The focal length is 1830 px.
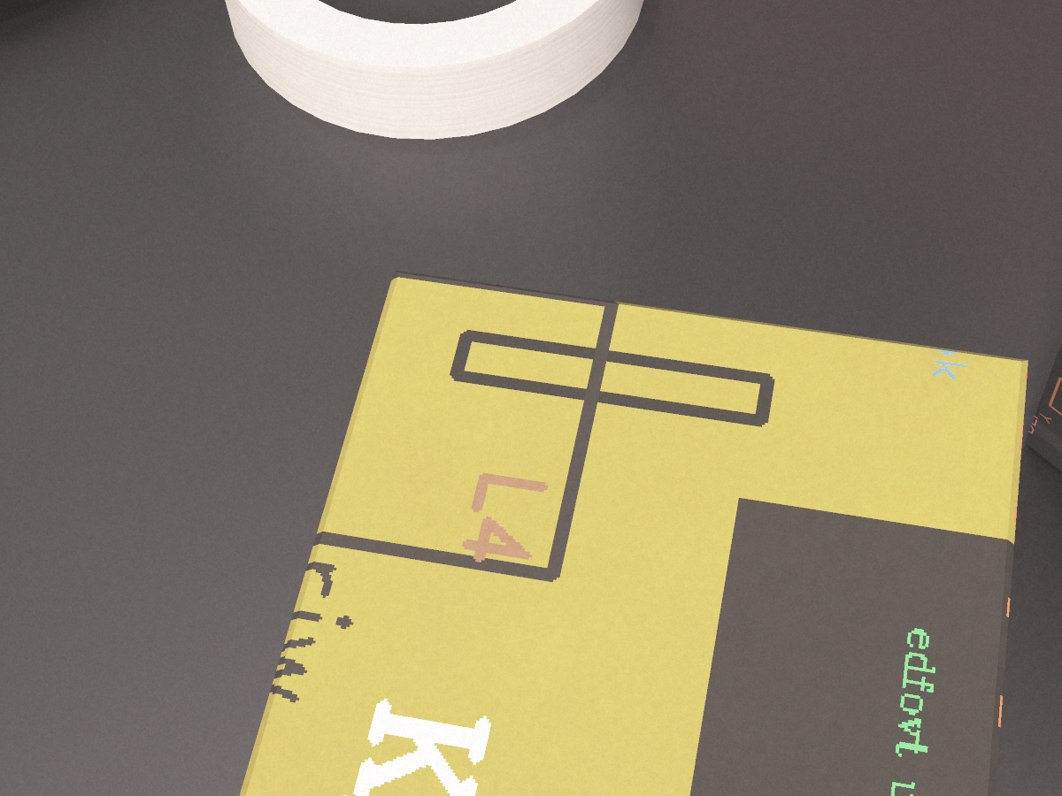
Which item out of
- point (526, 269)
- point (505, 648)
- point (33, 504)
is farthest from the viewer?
point (526, 269)

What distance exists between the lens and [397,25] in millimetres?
400

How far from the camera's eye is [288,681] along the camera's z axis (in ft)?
0.581

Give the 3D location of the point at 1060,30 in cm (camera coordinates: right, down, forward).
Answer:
(12.2, -8.5, 42.2)

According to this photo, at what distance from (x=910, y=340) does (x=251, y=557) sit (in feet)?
0.465

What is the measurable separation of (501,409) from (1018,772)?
17.9 cm

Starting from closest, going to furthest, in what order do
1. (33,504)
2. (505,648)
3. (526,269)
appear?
1. (505,648)
2. (33,504)
3. (526,269)

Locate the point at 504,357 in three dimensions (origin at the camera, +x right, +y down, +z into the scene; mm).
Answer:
(-3, -4, 195)

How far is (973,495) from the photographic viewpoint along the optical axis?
184mm

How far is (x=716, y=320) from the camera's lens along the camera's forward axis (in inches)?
7.74

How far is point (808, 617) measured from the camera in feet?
0.584

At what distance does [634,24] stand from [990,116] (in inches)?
3.32

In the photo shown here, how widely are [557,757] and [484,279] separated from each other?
22.9 centimetres

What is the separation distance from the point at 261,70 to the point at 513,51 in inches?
2.52

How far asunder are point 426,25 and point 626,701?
25.3 centimetres

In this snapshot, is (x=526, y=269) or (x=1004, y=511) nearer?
(x=1004, y=511)

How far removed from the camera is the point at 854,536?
0.599 feet

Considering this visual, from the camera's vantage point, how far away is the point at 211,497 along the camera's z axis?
36.8 centimetres

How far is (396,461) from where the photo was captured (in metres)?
0.189

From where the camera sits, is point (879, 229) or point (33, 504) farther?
point (879, 229)

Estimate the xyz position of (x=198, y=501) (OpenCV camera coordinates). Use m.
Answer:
(-0.067, 0.021, 0.368)

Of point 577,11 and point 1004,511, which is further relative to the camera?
point 577,11

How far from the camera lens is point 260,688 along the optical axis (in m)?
0.346
